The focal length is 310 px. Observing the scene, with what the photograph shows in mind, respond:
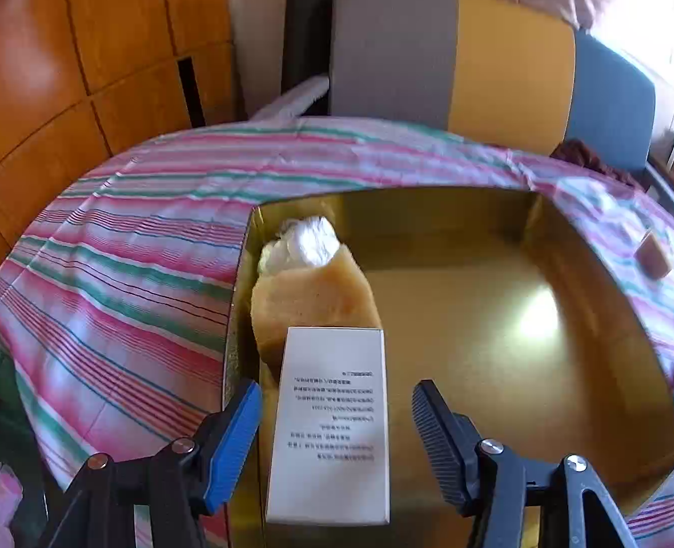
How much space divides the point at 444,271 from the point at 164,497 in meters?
0.245

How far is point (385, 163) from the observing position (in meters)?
0.377

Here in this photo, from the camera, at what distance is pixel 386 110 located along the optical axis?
0.848 m

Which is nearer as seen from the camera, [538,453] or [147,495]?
[147,495]

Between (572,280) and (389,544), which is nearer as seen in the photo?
(389,544)

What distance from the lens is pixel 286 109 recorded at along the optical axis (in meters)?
0.629

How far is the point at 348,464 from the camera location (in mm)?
109

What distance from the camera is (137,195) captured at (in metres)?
0.382

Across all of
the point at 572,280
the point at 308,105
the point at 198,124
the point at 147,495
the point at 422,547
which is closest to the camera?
the point at 147,495

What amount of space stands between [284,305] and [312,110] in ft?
3.002

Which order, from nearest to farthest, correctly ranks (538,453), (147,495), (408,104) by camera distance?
(147,495) < (538,453) < (408,104)

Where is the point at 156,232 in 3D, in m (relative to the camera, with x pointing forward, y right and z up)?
(0.312, -0.207, 0.052)

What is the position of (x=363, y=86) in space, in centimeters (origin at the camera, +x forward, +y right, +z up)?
(82.3, 7.9, 57.9)

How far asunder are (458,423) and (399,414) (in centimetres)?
10.1

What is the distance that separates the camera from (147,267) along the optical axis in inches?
10.78

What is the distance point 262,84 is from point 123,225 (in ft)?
3.639

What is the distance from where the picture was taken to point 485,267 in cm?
25.0

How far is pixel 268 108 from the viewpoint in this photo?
0.628m

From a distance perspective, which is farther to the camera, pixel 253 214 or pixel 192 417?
pixel 253 214

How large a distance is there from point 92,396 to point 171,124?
97.1cm

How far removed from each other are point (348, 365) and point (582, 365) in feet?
0.636

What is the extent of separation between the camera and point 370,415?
12.4 centimetres

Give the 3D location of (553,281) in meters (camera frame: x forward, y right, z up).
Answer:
(0.235, 0.199, -0.002)
